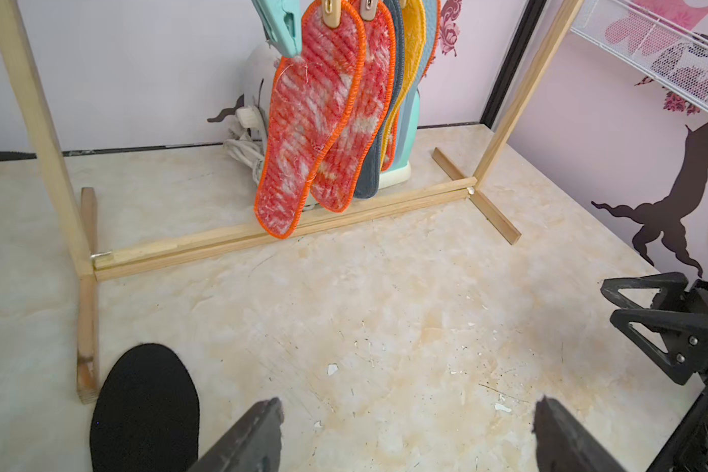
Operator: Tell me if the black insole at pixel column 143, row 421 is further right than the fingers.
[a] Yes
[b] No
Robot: [b] No
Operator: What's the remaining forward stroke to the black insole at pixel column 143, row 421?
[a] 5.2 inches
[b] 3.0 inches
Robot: [a] 5.2 inches
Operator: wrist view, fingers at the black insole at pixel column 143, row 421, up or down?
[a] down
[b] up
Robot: [a] down
